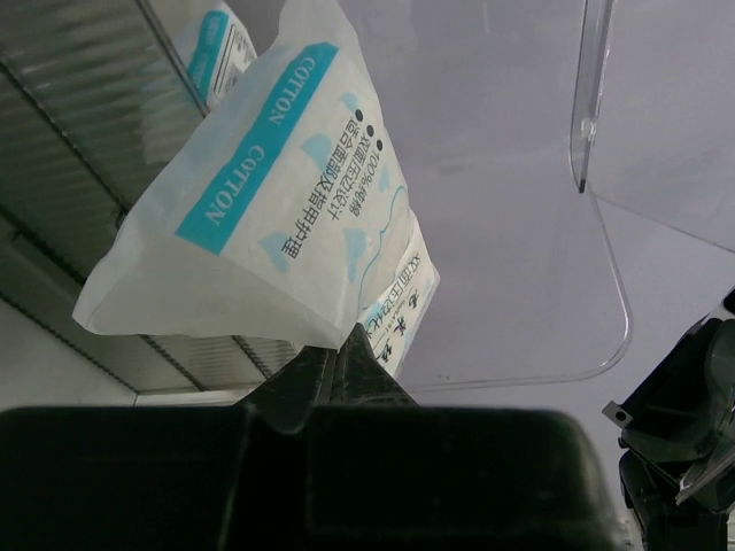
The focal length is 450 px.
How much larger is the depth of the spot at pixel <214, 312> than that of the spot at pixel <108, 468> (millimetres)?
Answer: 77
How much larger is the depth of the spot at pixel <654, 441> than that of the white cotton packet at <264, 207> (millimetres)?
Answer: 184
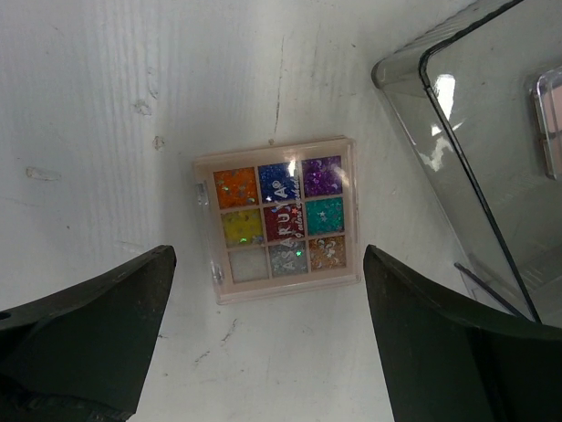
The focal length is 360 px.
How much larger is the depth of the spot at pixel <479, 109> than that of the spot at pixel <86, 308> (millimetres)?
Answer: 77
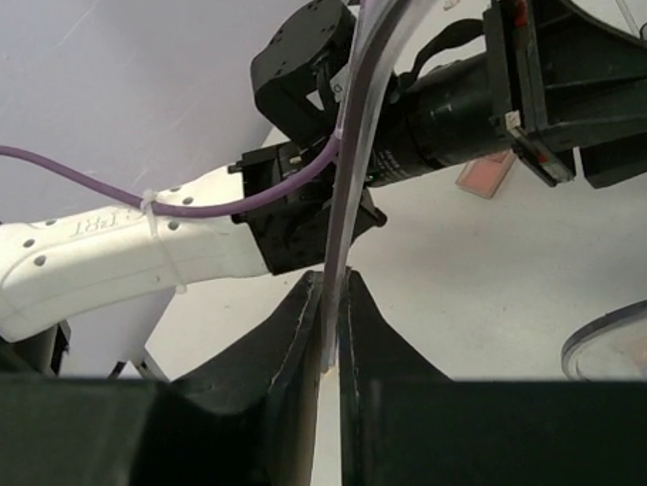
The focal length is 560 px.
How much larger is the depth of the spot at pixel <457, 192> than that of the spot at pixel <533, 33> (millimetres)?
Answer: 326
